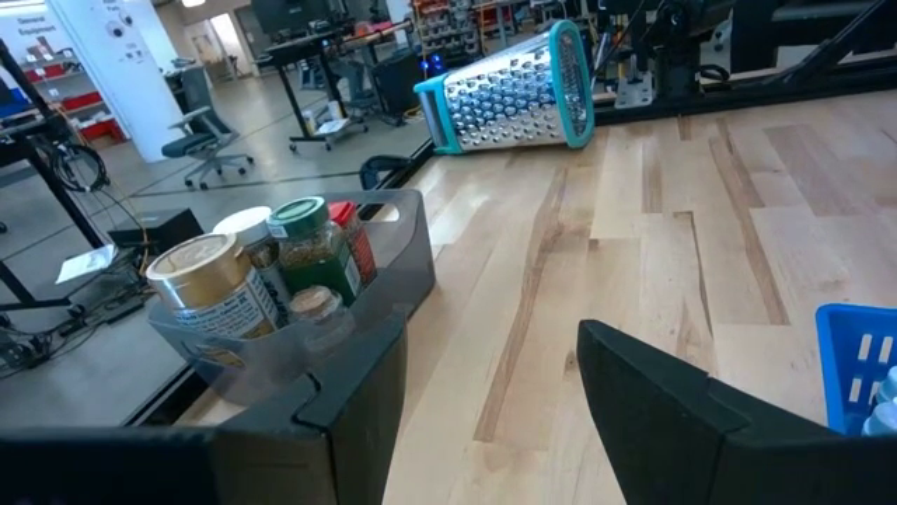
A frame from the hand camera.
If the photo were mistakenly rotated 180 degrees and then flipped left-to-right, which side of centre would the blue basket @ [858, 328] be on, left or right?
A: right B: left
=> A
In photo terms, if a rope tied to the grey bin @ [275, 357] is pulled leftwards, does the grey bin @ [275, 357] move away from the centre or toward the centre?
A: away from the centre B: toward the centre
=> A
